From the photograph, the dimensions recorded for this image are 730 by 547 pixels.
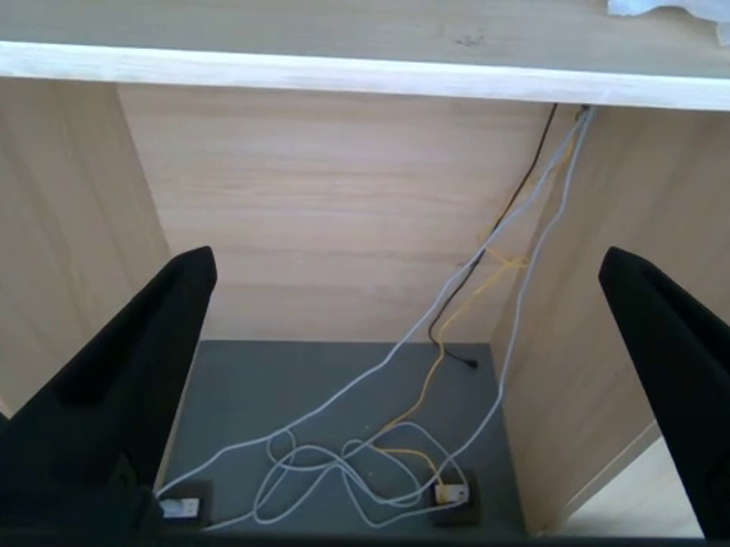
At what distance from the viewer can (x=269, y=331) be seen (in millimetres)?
1246

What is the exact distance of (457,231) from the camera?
1.009m

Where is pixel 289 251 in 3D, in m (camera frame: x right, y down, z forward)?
(-0.150, -0.045, 1.052)

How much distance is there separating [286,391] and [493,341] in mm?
507

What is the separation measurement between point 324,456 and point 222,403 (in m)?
0.262

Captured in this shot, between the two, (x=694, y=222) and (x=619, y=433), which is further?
(x=619, y=433)

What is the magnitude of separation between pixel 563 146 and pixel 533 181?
94mm

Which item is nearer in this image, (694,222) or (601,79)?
(601,79)

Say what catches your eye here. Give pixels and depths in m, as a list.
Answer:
- countertop (344, 61): 0.253 m

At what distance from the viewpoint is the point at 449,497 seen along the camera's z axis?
104.5 centimetres

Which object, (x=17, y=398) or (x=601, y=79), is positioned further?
(x=17, y=398)

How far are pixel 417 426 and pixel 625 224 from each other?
0.641 m

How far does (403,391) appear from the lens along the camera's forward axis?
3.903 feet

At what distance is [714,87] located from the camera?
260 millimetres

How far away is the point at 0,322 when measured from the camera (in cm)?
56.5

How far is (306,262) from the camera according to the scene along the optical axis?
107.5cm

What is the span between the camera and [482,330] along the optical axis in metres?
1.233

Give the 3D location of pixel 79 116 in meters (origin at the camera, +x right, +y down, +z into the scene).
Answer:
(-0.383, -0.212, 0.708)
